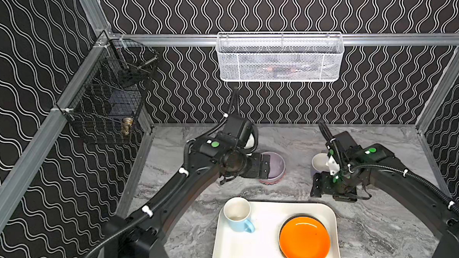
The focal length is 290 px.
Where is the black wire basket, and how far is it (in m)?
(107, 104), 0.966 m
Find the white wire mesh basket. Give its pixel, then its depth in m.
(279, 57), 0.617 m
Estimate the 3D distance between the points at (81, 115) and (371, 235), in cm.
95.7
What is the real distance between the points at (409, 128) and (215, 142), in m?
0.96
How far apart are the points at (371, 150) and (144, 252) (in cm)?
48.0
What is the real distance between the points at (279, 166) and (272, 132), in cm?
23.5
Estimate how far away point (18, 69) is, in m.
0.61
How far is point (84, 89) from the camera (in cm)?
77.9
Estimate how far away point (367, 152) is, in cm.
62.0
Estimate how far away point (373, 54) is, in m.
1.02
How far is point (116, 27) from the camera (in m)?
0.93
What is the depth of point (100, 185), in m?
0.93
